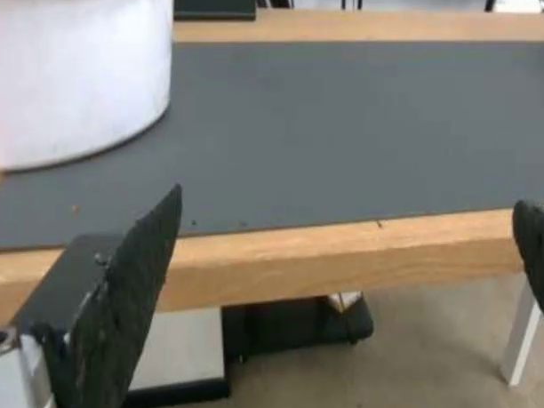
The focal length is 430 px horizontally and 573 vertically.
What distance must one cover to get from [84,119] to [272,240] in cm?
15.0

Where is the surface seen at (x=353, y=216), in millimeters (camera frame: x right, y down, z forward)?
(52, 6, 271)

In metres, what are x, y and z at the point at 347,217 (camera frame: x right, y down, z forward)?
(0.048, 0.006, 0.271)

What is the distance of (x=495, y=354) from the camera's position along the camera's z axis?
1271 millimetres

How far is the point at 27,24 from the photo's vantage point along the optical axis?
268mm

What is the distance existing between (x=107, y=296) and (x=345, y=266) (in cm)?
18.1

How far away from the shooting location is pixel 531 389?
117.2 centimetres

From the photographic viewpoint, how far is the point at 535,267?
0.354ft

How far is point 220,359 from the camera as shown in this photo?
1.17m

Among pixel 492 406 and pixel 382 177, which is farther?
pixel 492 406

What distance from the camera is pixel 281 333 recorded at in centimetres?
128.3

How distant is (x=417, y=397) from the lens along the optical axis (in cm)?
116.1

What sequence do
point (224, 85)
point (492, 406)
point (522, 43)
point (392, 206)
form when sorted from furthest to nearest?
point (492, 406) > point (522, 43) > point (224, 85) > point (392, 206)

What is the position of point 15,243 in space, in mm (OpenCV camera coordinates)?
(-140, 16, 251)

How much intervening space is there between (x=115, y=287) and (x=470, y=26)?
76.3cm

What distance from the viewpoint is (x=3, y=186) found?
29.8cm

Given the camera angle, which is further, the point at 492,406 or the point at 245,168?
the point at 492,406

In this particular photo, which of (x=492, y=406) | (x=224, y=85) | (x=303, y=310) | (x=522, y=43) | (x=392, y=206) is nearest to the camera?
(x=392, y=206)

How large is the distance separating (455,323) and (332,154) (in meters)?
1.23

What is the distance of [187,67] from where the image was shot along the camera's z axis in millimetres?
502

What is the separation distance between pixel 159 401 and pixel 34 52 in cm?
101.6

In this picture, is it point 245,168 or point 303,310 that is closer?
point 245,168
